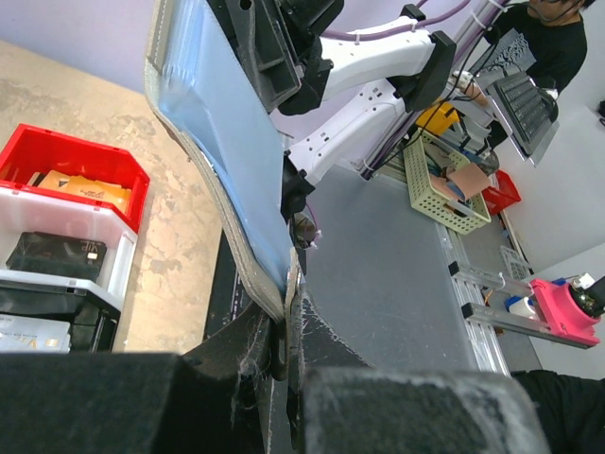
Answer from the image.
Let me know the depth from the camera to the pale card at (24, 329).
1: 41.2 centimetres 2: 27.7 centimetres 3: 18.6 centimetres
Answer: 1
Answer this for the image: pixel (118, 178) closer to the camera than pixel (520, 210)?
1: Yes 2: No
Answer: 1
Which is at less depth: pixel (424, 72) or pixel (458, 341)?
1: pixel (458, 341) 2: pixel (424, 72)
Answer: 2
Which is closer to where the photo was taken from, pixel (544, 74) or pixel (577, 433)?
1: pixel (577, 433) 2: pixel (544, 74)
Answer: 1
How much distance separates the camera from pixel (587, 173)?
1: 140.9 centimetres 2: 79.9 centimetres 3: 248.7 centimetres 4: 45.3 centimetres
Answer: 3
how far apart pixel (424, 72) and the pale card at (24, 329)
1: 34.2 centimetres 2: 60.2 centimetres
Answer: 2
